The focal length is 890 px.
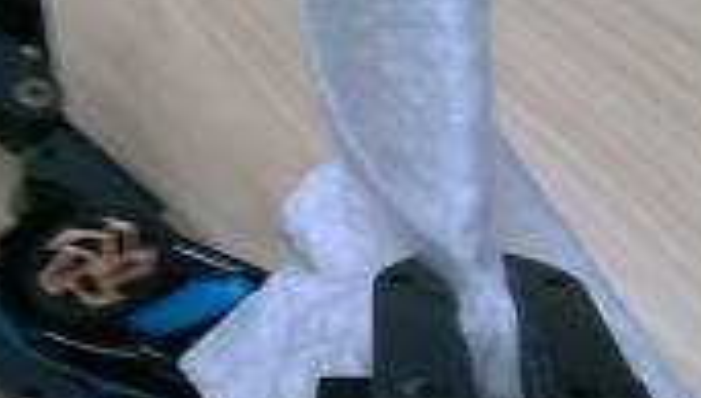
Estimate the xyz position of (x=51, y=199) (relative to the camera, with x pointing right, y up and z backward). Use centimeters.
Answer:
(-4.9, 0.0, -14.8)

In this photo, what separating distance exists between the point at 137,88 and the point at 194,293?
136 mm

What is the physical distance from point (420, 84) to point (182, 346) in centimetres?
5.9

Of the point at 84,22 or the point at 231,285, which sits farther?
the point at 84,22

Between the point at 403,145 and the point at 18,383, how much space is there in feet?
0.25

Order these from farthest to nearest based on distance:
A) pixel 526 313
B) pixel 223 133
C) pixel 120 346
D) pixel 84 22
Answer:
pixel 84 22 > pixel 223 133 > pixel 120 346 > pixel 526 313

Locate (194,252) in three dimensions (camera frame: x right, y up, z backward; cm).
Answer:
(-2.5, -0.9, -14.2)

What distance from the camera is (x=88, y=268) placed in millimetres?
137

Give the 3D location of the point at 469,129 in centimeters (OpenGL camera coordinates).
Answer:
(1.3, 0.8, -10.1)

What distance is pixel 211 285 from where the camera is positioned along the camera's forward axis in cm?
13.8

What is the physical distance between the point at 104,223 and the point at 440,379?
0.08 meters

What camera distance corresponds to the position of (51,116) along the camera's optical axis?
0.16 meters

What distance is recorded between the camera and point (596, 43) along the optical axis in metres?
0.26

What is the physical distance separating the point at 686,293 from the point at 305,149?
10.3cm

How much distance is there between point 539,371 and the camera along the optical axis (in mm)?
80

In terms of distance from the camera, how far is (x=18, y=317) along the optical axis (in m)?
0.13

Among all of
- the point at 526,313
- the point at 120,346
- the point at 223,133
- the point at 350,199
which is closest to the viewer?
the point at 526,313

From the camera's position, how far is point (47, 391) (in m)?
0.14

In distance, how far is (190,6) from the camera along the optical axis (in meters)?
0.28

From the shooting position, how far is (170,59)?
0.875 ft

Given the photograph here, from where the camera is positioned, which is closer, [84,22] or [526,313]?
[526,313]
